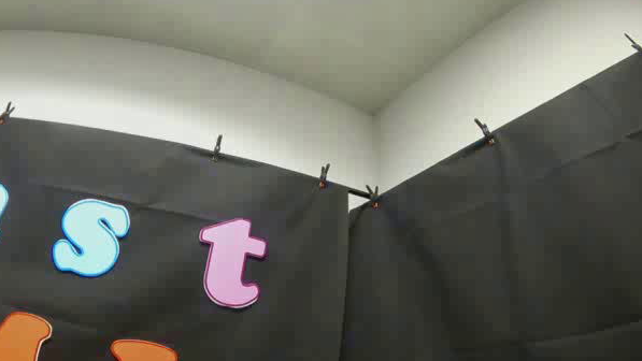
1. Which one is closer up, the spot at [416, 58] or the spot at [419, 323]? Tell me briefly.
The spot at [419, 323] is closer to the camera.
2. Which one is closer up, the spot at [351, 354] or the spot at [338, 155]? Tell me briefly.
The spot at [351, 354] is closer to the camera.
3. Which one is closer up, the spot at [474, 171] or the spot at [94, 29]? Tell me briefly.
The spot at [474, 171] is closer to the camera.
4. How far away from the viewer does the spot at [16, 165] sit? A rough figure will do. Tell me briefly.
Maybe 802mm.
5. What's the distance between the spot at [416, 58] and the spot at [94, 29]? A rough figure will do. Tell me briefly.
About 2652mm.
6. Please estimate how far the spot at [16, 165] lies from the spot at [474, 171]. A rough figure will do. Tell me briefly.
That's roughly 1404mm.
